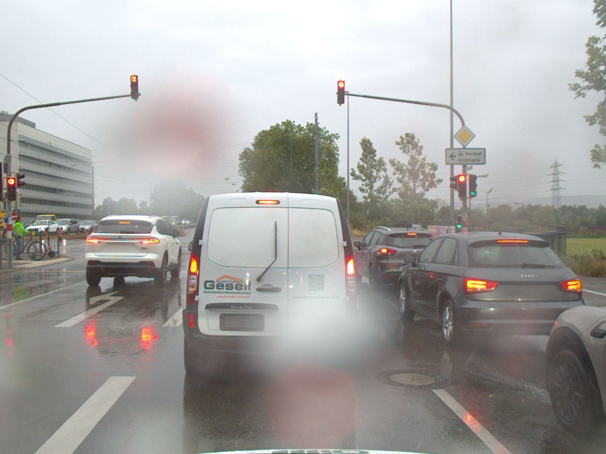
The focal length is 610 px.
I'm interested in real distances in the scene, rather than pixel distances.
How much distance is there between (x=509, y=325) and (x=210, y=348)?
367cm

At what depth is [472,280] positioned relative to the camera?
7473mm

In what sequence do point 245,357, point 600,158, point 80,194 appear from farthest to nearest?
point 600,158, point 80,194, point 245,357

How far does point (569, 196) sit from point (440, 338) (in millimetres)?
16822

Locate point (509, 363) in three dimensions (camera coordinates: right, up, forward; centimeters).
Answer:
(241, -153, 723)

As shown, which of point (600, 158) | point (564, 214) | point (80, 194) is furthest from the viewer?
point (564, 214)

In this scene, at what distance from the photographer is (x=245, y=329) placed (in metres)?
5.68

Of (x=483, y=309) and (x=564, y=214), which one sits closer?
(x=483, y=309)

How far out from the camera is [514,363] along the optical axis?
7.20 meters

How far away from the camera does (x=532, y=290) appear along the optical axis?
739 centimetres

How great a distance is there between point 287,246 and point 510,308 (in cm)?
310

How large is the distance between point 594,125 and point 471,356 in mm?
13833

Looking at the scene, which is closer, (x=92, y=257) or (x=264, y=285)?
(x=264, y=285)

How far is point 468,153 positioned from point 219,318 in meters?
19.3

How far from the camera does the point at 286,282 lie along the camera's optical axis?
575 centimetres

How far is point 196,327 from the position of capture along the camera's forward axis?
5.72 m

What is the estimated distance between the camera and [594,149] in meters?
18.2

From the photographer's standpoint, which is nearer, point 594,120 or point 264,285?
point 264,285

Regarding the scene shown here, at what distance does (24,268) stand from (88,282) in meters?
7.68

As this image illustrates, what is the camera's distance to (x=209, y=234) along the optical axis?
5.77 m

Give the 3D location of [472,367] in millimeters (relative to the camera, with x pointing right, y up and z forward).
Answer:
(1980, -1577, 7233)

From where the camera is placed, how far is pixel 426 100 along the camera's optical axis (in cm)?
2335

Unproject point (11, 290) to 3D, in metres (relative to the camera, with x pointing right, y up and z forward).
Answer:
(-10.83, -2.26, 22.44)
